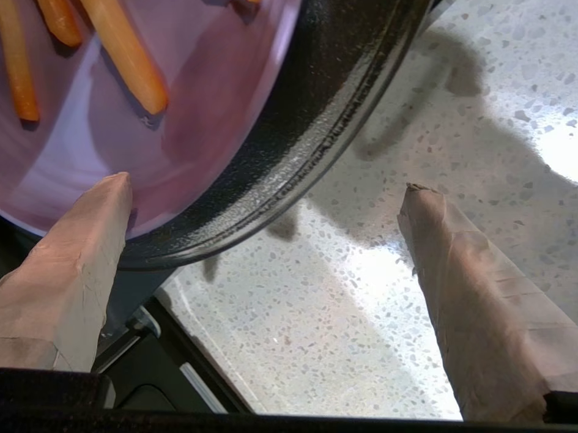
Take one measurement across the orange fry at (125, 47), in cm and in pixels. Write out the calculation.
Physical size ≈ 1.2 cm
Edges: (110, 56), (139, 40)
Apparent size = √((139 - 110)² + (56 - 40)²) = 33 px
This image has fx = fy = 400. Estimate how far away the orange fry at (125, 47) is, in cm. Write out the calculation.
Distance = focal length × physical size / apparent size = 400 × 1.2 / 33 = 14.5 cm
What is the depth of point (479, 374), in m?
0.08
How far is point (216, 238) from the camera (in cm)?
14.4
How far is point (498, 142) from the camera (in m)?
0.15
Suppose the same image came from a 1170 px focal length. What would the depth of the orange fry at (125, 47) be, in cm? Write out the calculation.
Distance = focal length × physical size / apparent size = 1170 × 1.2 / 33 = 42.5 cm
